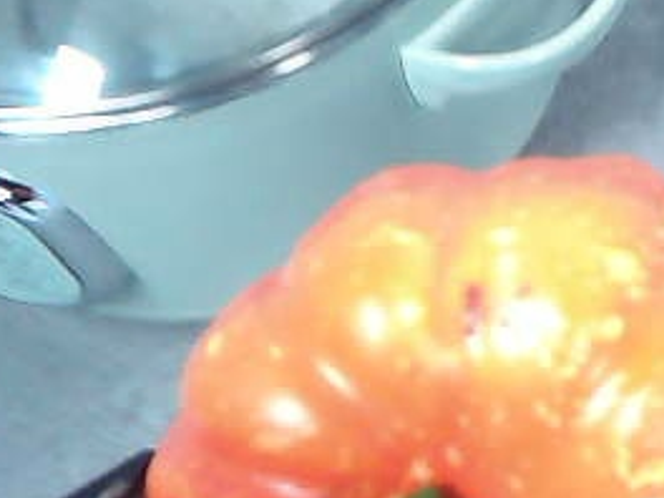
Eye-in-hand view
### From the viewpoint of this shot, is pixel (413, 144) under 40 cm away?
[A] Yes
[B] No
[A] Yes

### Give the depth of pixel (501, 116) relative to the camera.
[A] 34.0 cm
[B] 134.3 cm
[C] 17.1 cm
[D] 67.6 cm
[A] 34.0 cm

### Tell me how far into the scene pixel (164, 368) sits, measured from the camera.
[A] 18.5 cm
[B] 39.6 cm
[B] 39.6 cm

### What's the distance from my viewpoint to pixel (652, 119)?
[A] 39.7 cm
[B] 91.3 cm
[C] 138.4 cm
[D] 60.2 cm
[A] 39.7 cm

